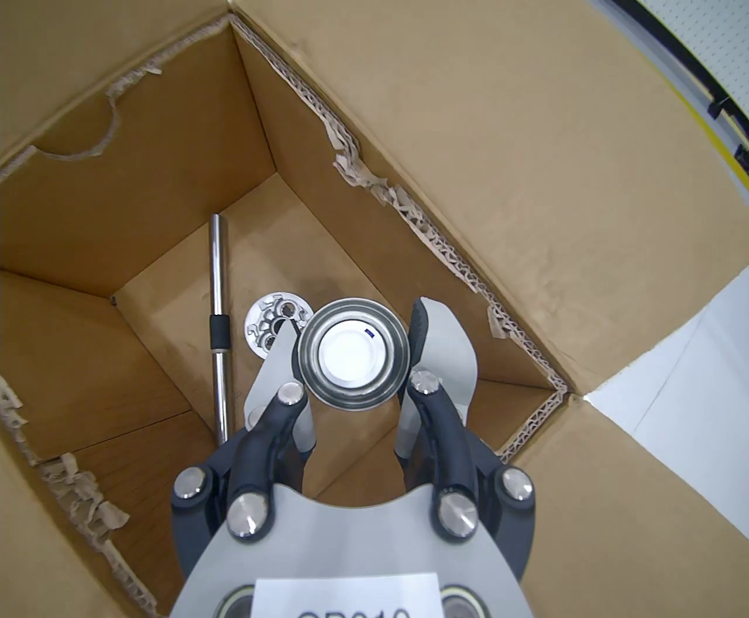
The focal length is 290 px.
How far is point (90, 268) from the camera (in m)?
0.234
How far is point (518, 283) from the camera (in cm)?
14.7
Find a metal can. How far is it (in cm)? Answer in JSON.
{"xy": [351, 363], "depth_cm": 10.5}
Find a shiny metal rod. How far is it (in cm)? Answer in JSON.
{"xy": [219, 328], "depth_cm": 26.4}
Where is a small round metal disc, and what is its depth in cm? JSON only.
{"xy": [269, 318], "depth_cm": 23.4}
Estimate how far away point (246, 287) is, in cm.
28.6
